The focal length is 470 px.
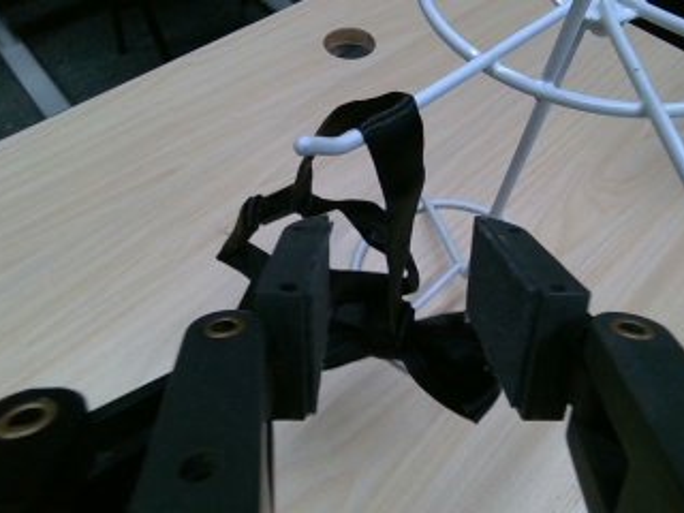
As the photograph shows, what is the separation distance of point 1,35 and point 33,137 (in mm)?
1405

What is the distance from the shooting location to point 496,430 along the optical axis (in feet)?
0.855

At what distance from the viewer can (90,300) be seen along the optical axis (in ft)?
1.005

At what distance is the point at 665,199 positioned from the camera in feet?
1.139

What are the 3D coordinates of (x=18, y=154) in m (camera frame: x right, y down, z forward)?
(-0.249, -0.078, 0.371)

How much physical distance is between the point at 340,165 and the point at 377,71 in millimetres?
120

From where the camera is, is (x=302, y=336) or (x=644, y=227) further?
(x=644, y=227)

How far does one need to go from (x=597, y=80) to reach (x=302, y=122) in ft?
0.920

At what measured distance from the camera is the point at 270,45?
0.443 m

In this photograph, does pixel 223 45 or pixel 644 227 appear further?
pixel 223 45

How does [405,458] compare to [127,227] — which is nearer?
[405,458]

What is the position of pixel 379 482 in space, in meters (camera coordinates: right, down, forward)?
(0.021, 0.122, 0.249)

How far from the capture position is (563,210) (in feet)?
1.120

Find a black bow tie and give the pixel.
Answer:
(387, 321)

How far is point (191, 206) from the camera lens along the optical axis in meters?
0.345

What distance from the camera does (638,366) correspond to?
0.206ft

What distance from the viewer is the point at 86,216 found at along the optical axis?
1.115 feet

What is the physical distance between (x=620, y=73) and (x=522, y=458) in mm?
375
